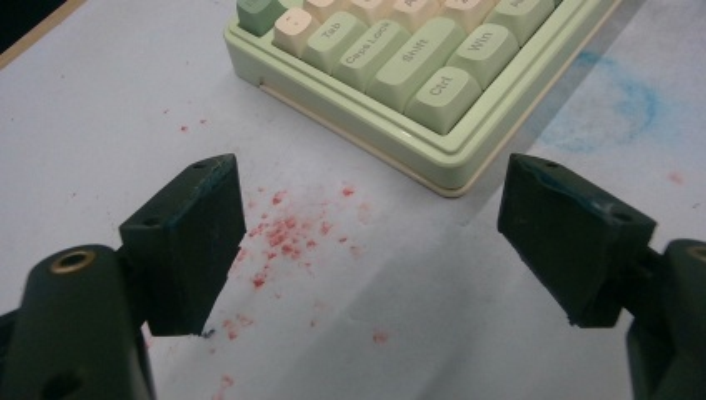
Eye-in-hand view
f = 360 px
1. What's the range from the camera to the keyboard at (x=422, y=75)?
Roughly 131 mm.
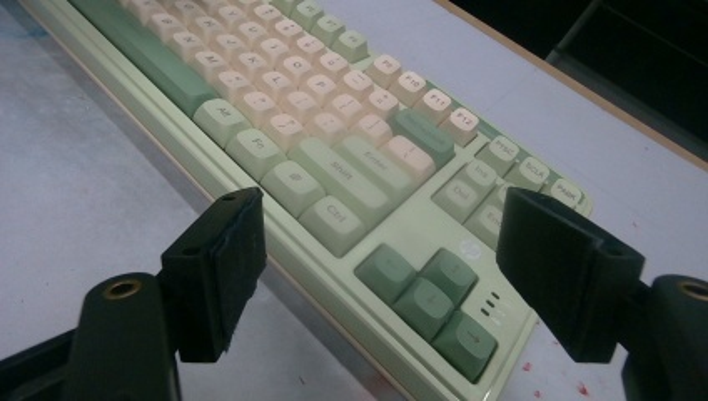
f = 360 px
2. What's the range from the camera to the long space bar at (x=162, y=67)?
Roughly 170 mm.
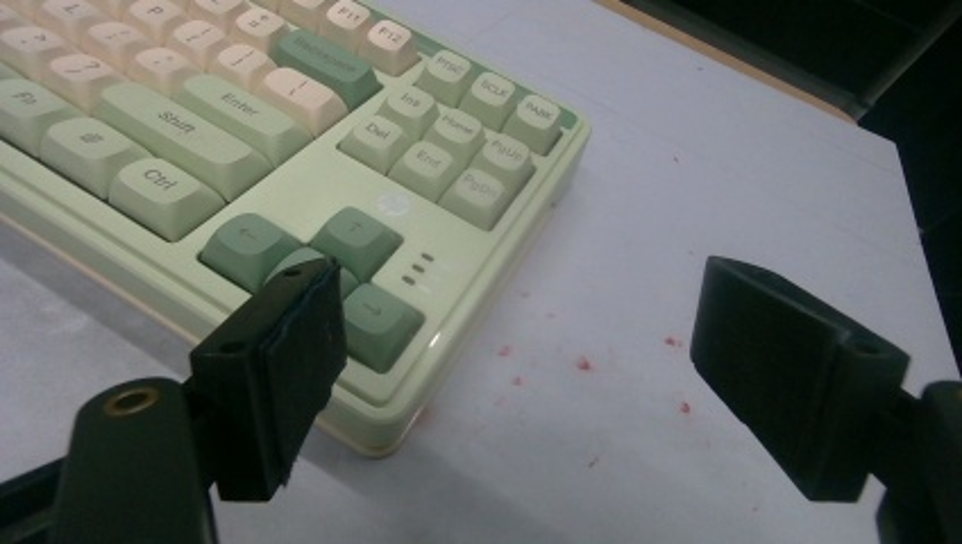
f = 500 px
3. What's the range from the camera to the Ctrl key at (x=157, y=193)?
Roughly 126 mm.
